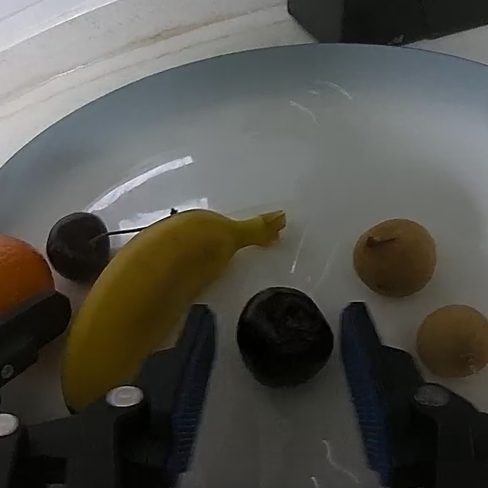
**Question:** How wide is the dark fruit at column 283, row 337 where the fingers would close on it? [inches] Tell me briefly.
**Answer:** It measures about 1 inch.

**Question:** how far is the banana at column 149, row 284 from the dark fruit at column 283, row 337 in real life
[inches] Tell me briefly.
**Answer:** approx 2 inches

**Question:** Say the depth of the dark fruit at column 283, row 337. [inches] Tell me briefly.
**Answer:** I'd say 4 inches.

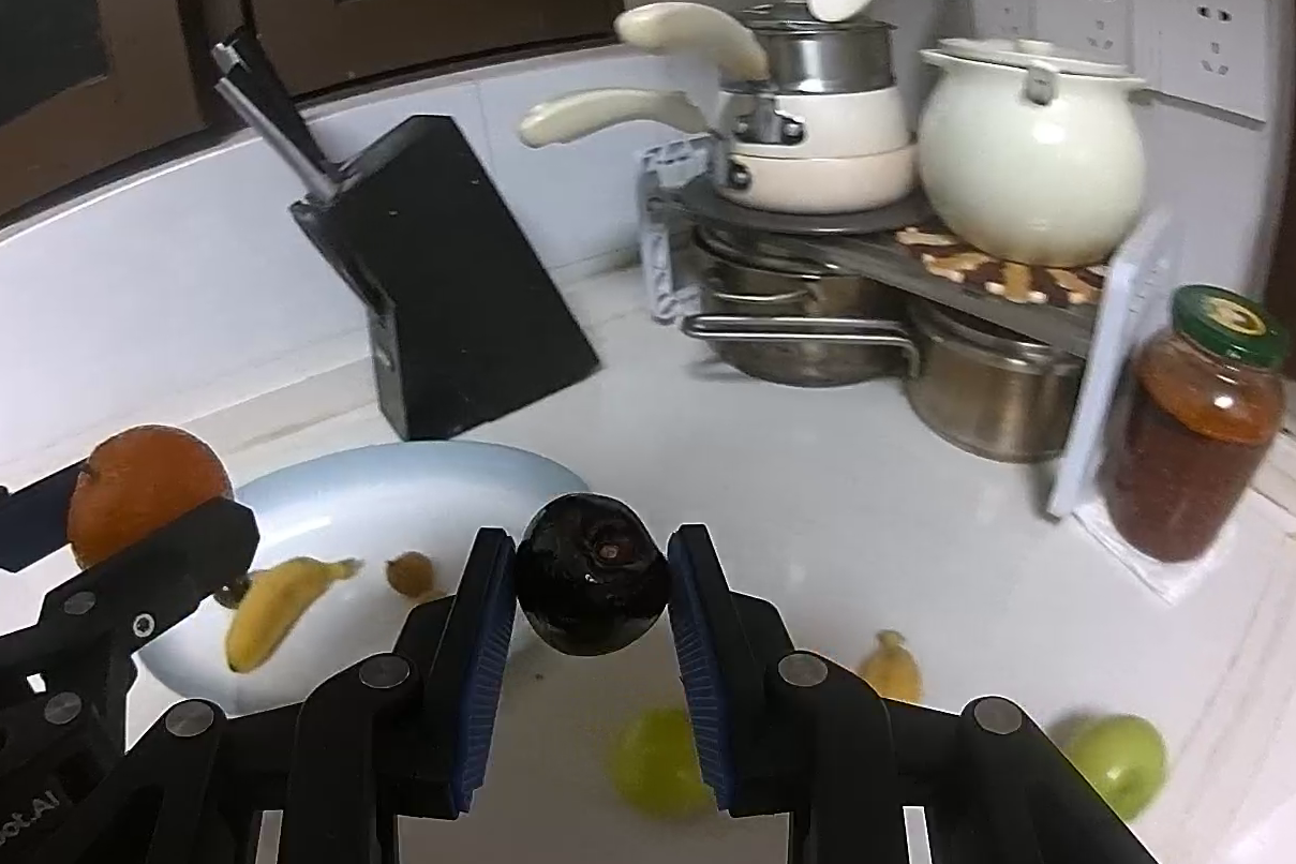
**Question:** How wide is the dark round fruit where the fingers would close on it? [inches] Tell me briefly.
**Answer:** It measures about 1 inch.

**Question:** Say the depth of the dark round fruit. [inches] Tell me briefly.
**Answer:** I'd say 4 inches.

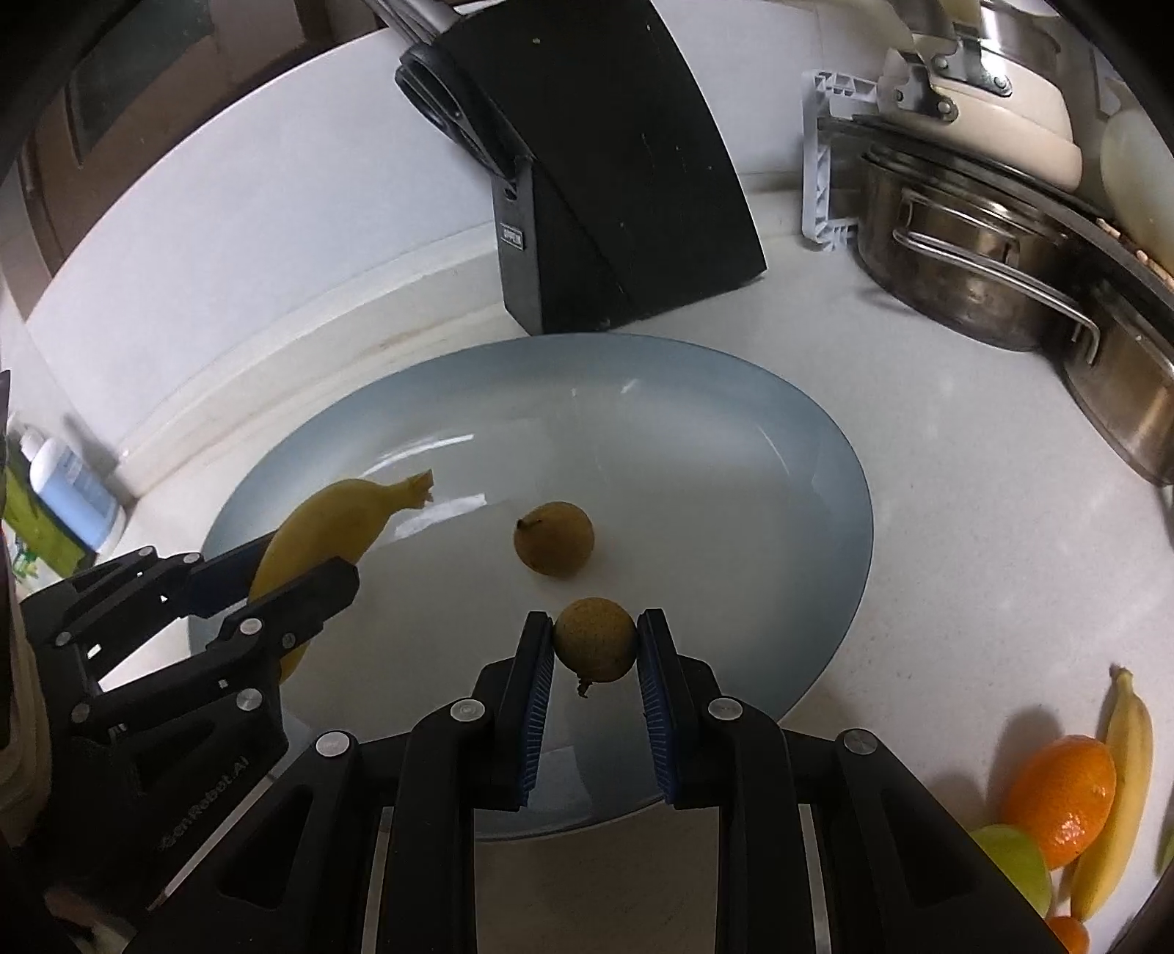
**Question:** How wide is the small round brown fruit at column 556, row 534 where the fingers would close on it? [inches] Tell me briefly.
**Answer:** It measures about 1 inch.

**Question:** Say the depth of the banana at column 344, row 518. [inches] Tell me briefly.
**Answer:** I'd say 5 inches.

